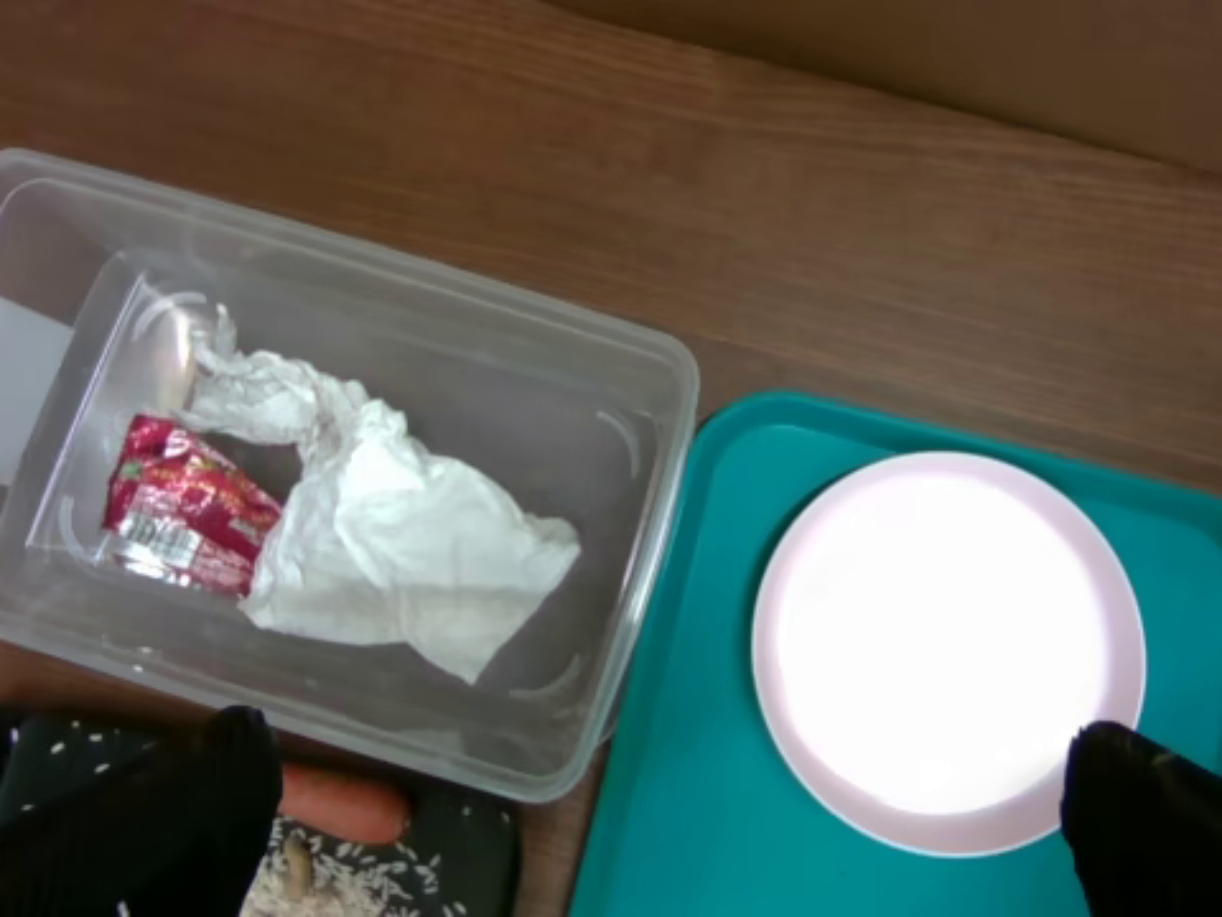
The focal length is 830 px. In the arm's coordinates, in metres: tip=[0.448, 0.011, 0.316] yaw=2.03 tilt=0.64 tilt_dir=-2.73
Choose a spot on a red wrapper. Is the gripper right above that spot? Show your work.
Red wrapper: at (194, 513)
Spot straight below the gripper: (648, 647)
Gap right in the picture ≈ -0.212 m
Gap up in the picture ≈ 0.059 m
Picture right, in the arm's axes = (cos(yaw), sin(yaw)) = (cos(2.03), sin(2.03)) = (-0.443, 0.896)
Picture up, in the arm's axes = (-sin(yaw), cos(yaw)) = (-0.896, -0.443)
Move = gap right × picture right + gap up × picture up = -0.212 × (-0.443, 0.896) + 0.059 × (-0.896, -0.443) = (0.041, -0.216) m
New position = tip + move = (0.448, 0.011) + (0.041, -0.216) = (0.489, -0.205) m
Distance to move = √(0.041² + (-0.216)²) = 0.220 m
Lined up (within 0.02 m)? 0.220 ≥ 0.02, so no
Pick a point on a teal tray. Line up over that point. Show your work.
Teal tray: at (714, 841)
Spot straight below the gripper: (648, 647)
Gap right in the picture ≈ 0.032 m
Gap up in the picture ≈ -0.092 m
Picture right, in the arm's axes = (cos(yaw), sin(yaw)) = (cos(2.03), sin(2.03)) = (-0.443, 0.896)
Picture up, in the arm's axes = (-sin(yaw), cos(yaw)) = (-0.896, -0.443)
Move = gap right × picture right + gap up × picture up = 0.032 × (-0.443, 0.896) + (-0.092) × (-0.896, -0.443) = (0.068, 0.069) m
New position = tip + move = (0.448, 0.011) + (0.068, 0.069) = (0.516, 0.080) m
Distance to move = √(0.068² + 0.069²) = 0.097 m
Lined up before moving (within 0.02 m)? 0.097 ≥ 0.02, so no
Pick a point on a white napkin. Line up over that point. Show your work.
White napkin: at (408, 559)
Spot straight below the gripper: (648, 647)
Gap right in the picture ≈ -0.110 m
Gap up in the picture ≈ 0.039 m
Picture right, in the arm's axes = (cos(yaw), sin(yaw)) = (cos(2.03), sin(2.03)) = (-0.443, 0.896)
Picture up, in the arm's axes = (-sin(yaw), cos(yaw)) = (-0.896, -0.443)
Move = gap right × picture right + gap up × picture up = -0.110 × (-0.443, 0.896) + 0.039 × (-0.896, -0.443) = (0.014, -0.116) m
New position = tip + move = (0.448, 0.011) + (0.014, -0.116) = (0.462, -0.105) m
Distance to move = √(0.014² + (-0.116)²) = 0.117 m
Lined up before moving (within 0.02 m)? 0.117 ≥ 0.02, so no
